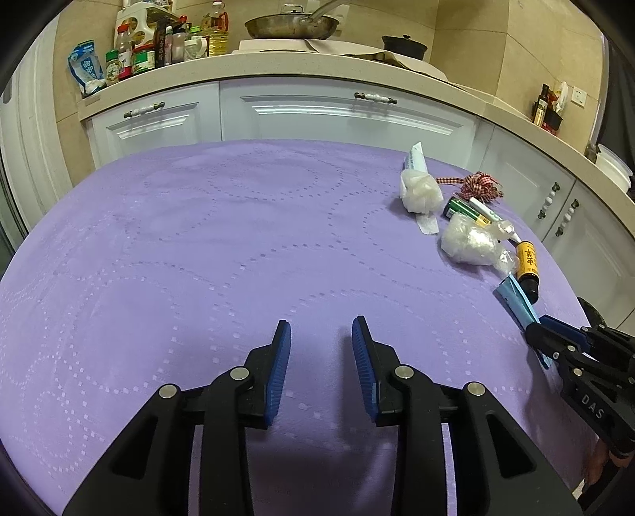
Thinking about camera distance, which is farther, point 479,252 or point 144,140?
point 144,140

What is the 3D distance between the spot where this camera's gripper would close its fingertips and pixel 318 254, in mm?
66

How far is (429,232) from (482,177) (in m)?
0.137

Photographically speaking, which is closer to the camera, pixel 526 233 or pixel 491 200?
pixel 526 233

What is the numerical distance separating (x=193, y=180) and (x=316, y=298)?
8.51 inches

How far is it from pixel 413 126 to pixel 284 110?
0.373 m

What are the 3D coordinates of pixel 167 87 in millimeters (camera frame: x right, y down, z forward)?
(-362, -424, 367)

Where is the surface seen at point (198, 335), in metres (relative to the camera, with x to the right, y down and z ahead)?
(-0.070, 0.039, 0.123)

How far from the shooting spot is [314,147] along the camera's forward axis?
34.9cm

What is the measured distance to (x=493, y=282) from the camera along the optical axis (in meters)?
0.177

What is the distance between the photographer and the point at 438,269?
181 millimetres

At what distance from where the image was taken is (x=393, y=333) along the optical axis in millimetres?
138

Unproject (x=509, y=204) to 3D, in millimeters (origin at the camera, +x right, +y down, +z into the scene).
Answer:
(583, -196, 571)

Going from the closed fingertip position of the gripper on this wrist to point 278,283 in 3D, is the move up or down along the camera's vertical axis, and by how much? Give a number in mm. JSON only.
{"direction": "up", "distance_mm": 24}

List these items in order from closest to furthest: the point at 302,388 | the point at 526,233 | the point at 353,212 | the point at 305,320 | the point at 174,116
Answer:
the point at 302,388 < the point at 305,320 < the point at 353,212 < the point at 526,233 < the point at 174,116

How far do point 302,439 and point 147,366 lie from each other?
0.305 ft

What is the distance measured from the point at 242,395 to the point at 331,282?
0.336ft

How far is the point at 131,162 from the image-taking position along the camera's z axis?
30.0cm

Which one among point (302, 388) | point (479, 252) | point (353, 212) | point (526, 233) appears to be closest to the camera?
point (302, 388)

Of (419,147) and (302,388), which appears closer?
(302,388)

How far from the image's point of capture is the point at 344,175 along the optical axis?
0.282 m

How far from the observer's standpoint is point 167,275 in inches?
5.87

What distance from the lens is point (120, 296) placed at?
13.0 cm

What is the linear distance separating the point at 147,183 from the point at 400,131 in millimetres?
646

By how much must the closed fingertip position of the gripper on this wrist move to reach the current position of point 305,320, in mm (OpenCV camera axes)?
(-9, -4, 9)

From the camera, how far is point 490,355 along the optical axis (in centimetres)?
12.9

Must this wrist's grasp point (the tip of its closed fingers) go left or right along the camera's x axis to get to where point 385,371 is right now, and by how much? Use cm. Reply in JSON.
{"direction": "right", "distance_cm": 2.3}
